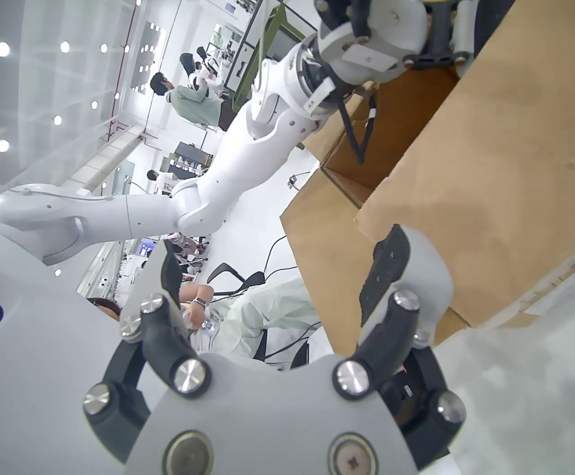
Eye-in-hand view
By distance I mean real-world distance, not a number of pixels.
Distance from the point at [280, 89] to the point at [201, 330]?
About 1084 mm apart.

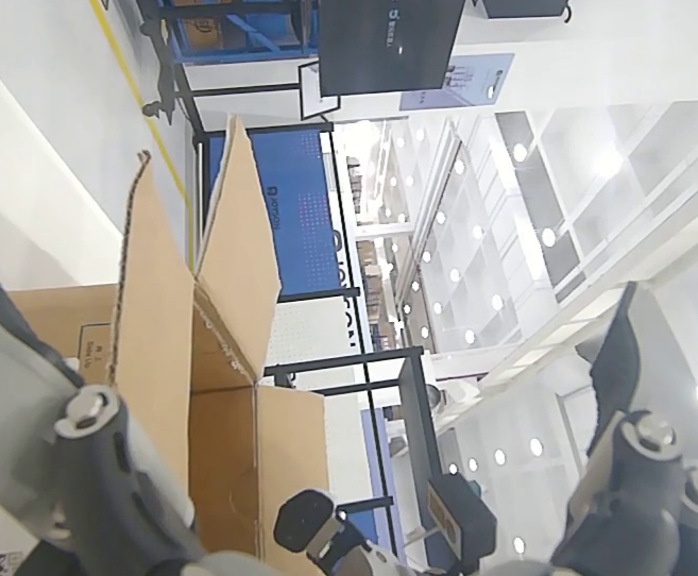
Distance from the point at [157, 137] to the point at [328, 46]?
About 1150 mm apart.

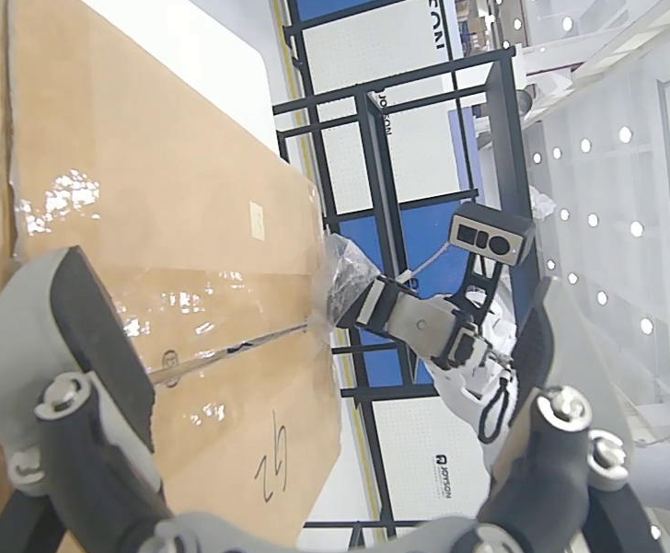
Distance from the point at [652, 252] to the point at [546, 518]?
About 5369 mm apart.

